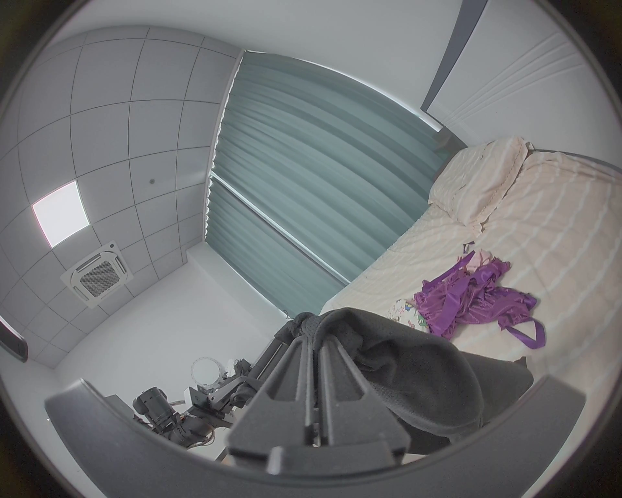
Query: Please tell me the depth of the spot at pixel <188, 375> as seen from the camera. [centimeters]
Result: 192 cm.
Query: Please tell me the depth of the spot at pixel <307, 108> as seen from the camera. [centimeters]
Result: 132 cm.
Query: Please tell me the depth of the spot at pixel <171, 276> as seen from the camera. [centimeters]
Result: 278 cm.
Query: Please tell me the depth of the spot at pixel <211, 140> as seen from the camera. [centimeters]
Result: 189 cm.
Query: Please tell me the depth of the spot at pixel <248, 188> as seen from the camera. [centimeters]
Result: 208 cm.
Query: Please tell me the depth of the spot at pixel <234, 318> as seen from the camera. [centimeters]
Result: 285 cm.
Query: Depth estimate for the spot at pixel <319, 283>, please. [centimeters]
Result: 231 cm.
